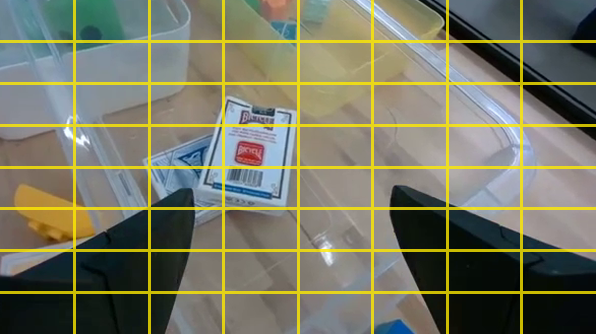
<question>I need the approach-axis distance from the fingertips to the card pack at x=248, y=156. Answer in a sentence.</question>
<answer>In the gripper's forward direction, the gap from the tips to the card pack at x=248, y=156 measures 14.6 cm.</answer>
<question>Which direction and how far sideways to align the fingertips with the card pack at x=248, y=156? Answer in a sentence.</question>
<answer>The lateral shift required before the jaws line up with the card pack at x=248, y=156 is 2.7 cm to the left.</answer>
